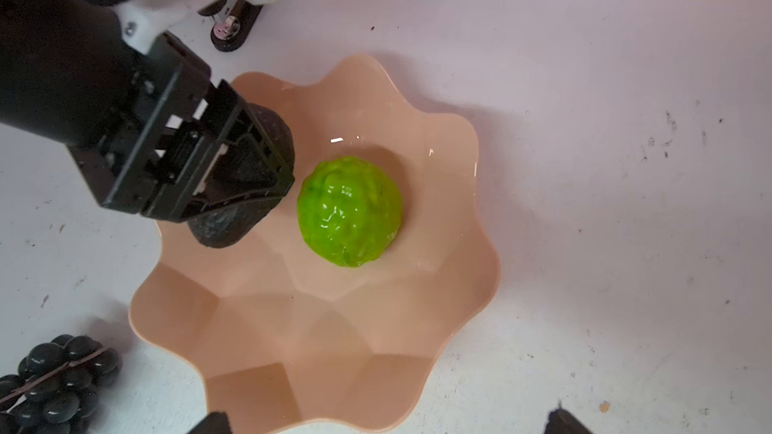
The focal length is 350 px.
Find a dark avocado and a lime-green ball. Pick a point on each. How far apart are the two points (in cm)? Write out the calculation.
Dark avocado: pixel (222, 230), depth ~ 22.7 cm
Lime-green ball: pixel (351, 211), depth ~ 22.2 cm
Difference across the image ~ 8.4 cm
Depth difference = 22.7 - 22.2 = 0.5 cm
Distance = sqrt(difference across the image**2 + depth difference**2) = sqrt(8.4**2 + 0.5**2) = 8.4 cm
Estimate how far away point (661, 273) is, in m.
0.261
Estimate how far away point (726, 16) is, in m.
0.313
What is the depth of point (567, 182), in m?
0.288
